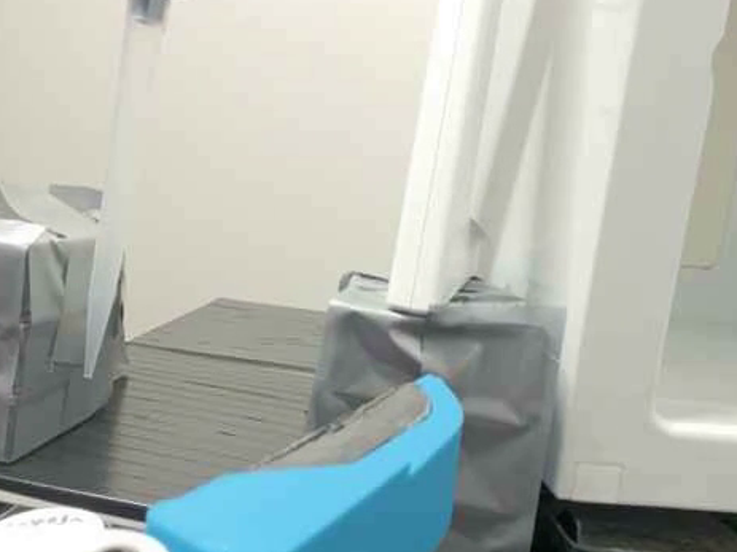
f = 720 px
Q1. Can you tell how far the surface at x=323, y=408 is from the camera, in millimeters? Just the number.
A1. 266

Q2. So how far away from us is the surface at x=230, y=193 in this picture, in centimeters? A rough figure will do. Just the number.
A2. 100

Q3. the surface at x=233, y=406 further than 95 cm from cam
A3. No.

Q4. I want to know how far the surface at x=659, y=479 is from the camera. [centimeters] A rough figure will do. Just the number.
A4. 29

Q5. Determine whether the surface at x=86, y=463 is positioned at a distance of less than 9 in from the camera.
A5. No.

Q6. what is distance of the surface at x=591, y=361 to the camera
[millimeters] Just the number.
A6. 279

